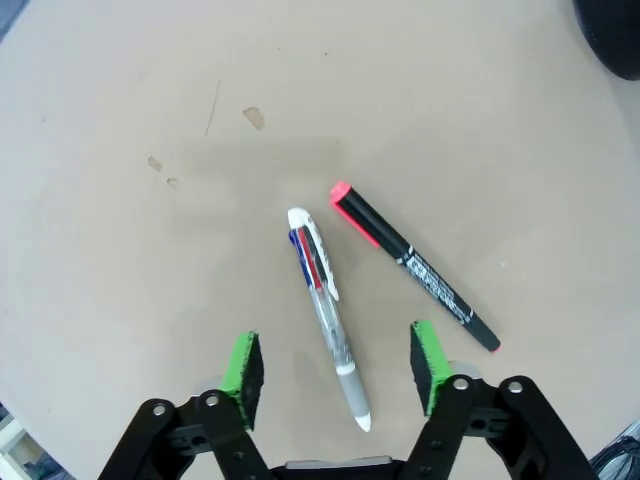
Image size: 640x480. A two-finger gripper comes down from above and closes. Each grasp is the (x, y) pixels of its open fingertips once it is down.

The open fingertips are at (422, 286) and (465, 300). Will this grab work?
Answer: No

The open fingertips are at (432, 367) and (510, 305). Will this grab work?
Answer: No

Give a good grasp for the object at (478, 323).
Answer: [[405, 295], [448, 253]]

